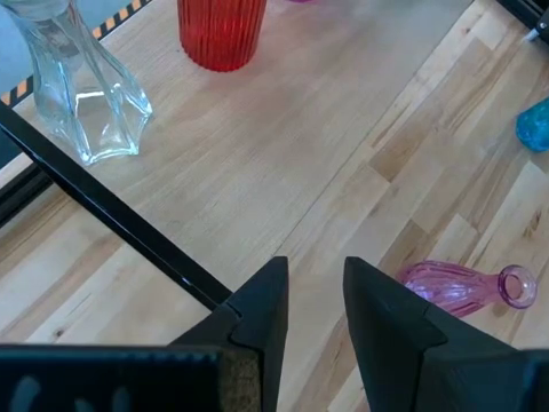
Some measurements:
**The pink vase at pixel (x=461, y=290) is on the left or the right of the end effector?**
right

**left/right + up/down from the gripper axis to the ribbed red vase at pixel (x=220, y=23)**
left: 0.055 meters and up: 0.087 meters

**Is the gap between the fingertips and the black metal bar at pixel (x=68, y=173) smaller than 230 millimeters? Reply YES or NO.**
YES

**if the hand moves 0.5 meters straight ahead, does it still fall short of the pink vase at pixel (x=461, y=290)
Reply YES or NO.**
NO

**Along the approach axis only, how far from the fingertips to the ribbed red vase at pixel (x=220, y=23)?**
about 0.172 meters

